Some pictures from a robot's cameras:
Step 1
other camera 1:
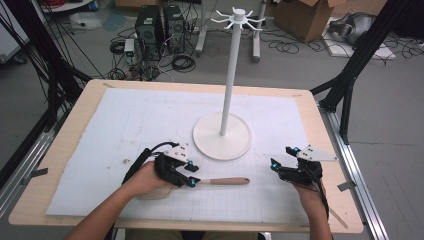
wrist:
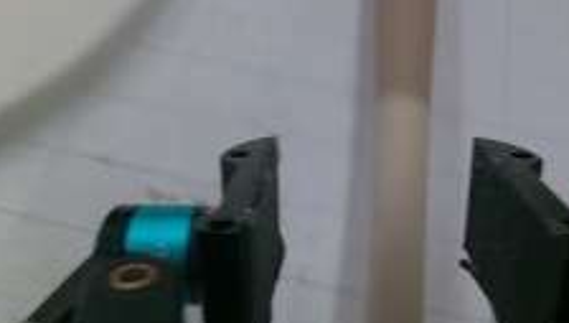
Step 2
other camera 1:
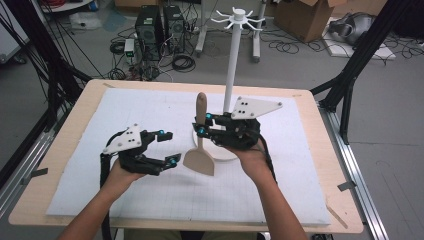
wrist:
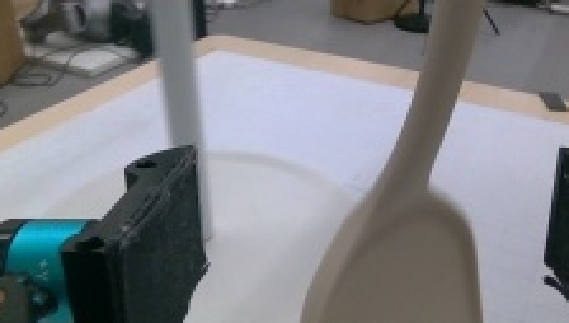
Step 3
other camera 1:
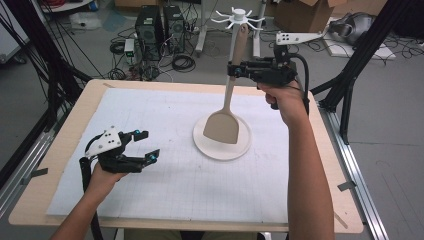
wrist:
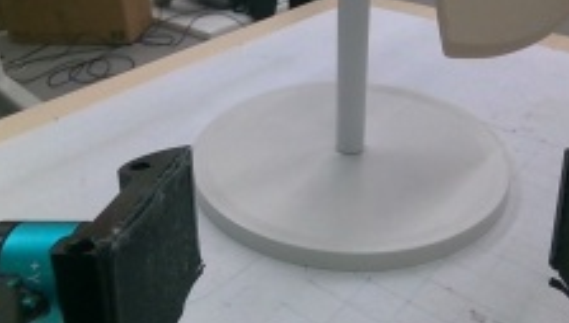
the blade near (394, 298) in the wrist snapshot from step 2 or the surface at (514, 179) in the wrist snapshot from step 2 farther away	The surface at (514, 179) in the wrist snapshot from step 2.
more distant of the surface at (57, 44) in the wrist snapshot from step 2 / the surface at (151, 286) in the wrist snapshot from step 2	The surface at (57, 44) in the wrist snapshot from step 2.
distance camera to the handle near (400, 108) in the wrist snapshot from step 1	15.9 centimeters.
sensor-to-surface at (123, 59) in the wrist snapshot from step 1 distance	16.7 centimeters.
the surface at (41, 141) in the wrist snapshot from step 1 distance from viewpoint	15.4 centimeters.
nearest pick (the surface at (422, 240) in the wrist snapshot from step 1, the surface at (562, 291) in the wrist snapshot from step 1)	The surface at (562, 291) in the wrist snapshot from step 1.
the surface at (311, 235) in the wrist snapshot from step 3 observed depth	29.7 centimeters.
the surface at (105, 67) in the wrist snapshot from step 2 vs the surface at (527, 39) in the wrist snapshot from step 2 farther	The surface at (527, 39) in the wrist snapshot from step 2.
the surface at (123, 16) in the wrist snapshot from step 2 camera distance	243.7 centimeters.
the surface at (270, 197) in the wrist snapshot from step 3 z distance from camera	32.6 centimeters.
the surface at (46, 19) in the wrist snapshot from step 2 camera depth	248.2 centimeters.
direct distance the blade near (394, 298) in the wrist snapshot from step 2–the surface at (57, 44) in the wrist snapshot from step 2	262.5 centimeters.
